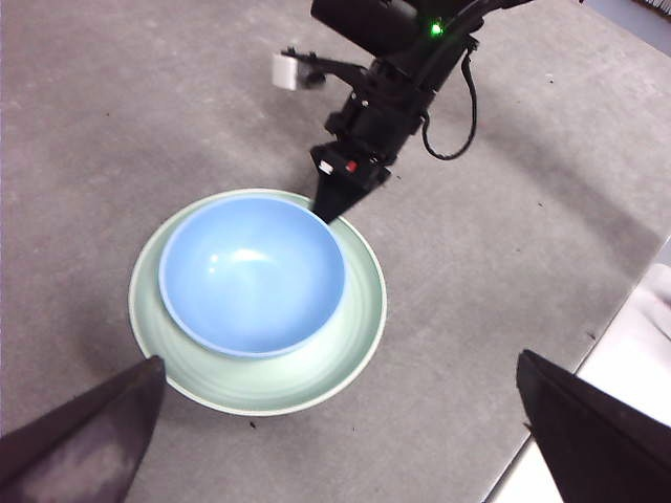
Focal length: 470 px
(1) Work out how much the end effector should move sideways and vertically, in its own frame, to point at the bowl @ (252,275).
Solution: 8.1 cm left / 9.4 cm down
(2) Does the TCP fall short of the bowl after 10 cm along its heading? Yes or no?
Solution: yes
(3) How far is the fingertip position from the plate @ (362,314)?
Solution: 27.0 cm
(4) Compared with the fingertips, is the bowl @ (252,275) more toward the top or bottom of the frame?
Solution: top
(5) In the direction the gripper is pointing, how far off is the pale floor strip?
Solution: 28.9 cm
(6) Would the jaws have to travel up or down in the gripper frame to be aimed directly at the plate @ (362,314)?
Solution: down
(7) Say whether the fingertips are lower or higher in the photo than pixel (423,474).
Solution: higher
